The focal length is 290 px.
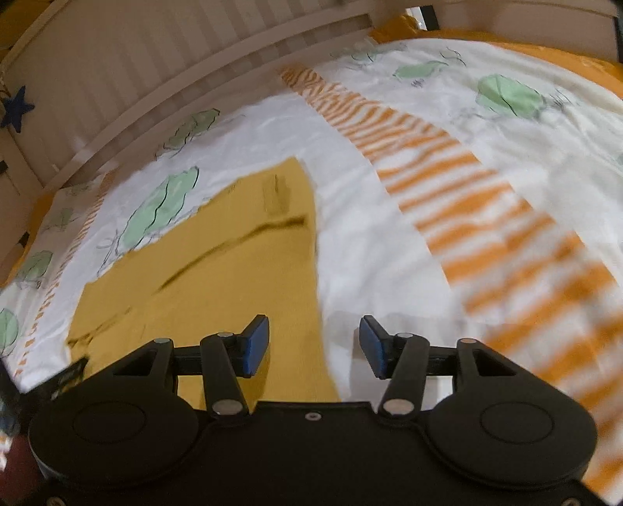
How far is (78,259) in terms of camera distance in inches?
22.60

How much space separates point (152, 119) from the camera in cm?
103.8

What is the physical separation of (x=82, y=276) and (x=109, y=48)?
105.7cm

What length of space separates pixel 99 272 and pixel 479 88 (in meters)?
0.757

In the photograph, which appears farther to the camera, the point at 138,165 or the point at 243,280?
the point at 138,165

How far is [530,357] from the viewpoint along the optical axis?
0.111 metres

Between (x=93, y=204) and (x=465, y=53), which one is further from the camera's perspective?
(x=93, y=204)

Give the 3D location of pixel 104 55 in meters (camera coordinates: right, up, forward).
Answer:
(-0.916, 0.867, 0.784)

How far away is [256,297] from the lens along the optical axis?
22.2 cm

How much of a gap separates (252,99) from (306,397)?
0.960m

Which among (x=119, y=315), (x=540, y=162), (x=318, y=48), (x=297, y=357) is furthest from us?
(x=318, y=48)

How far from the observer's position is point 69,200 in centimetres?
91.0

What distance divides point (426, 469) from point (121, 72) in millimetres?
1449

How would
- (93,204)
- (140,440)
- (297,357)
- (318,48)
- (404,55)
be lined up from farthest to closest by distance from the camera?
1. (318,48)
2. (93,204)
3. (404,55)
4. (297,357)
5. (140,440)

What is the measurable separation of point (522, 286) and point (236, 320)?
0.198 metres

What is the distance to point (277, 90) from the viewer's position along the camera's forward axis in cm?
83.1

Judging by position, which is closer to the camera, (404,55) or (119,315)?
(119,315)

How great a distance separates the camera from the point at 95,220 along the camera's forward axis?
28.93 inches

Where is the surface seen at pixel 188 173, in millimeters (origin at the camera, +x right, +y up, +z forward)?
(-272, 174, 570)

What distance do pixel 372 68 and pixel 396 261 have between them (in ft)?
2.095

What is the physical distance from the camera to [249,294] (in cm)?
22.9

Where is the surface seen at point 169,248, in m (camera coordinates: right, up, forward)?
(-0.185, 0.008, 0.341)

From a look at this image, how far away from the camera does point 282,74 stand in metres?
0.886
